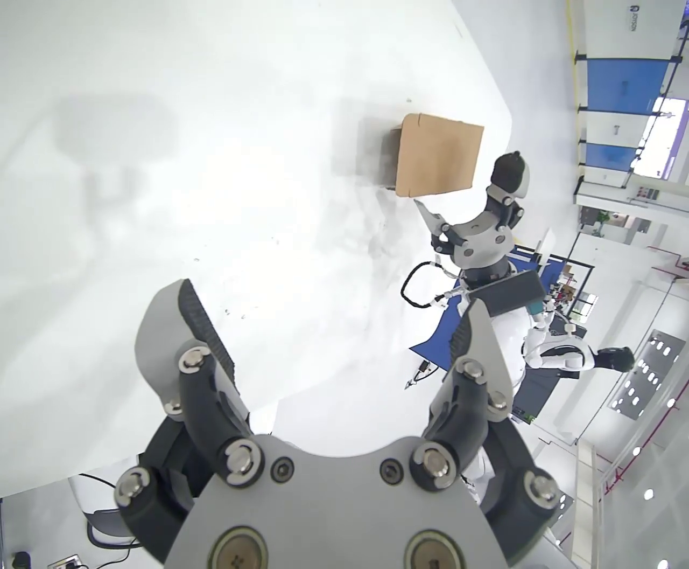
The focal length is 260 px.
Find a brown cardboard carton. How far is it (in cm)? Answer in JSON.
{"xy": [429, 141], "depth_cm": 28.6}
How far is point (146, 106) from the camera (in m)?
0.168
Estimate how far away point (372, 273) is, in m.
0.428
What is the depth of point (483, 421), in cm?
6.9
